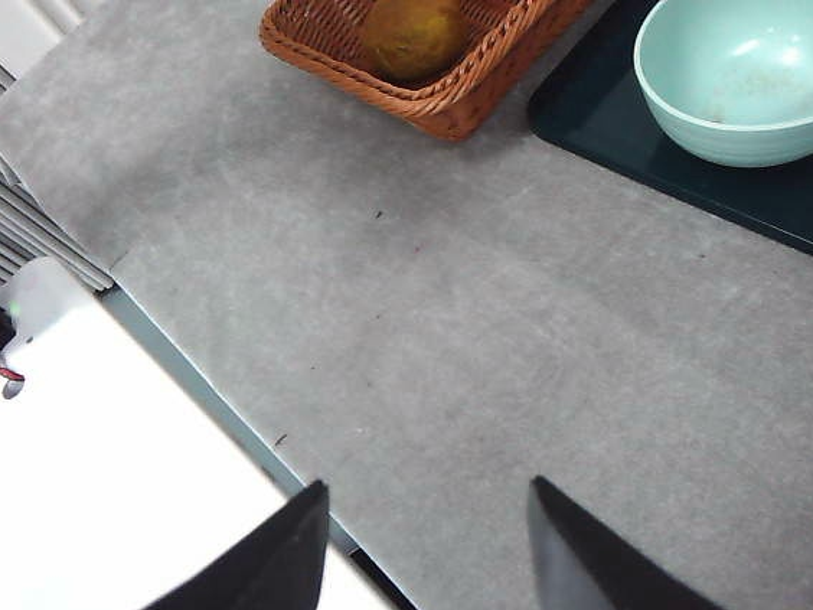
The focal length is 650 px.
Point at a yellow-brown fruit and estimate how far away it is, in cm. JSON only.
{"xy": [414, 33], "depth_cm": 42.5}
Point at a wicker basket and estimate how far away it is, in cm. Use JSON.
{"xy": [449, 98], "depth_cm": 36.7}
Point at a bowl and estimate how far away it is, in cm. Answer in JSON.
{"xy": [761, 81], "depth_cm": 36.5}
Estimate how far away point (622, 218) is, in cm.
36.3
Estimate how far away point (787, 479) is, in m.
0.28
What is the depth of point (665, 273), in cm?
34.0
